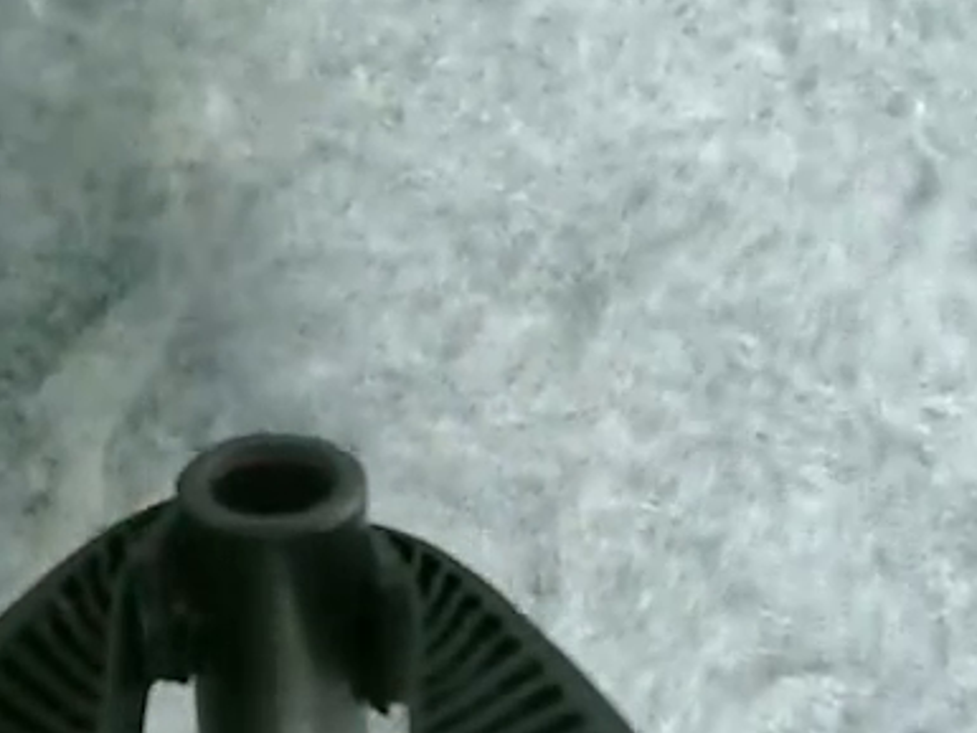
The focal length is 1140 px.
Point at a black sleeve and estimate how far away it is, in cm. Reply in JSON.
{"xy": [272, 675], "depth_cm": 11.4}
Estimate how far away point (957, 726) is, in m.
0.18
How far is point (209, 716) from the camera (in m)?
0.12
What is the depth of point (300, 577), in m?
0.11
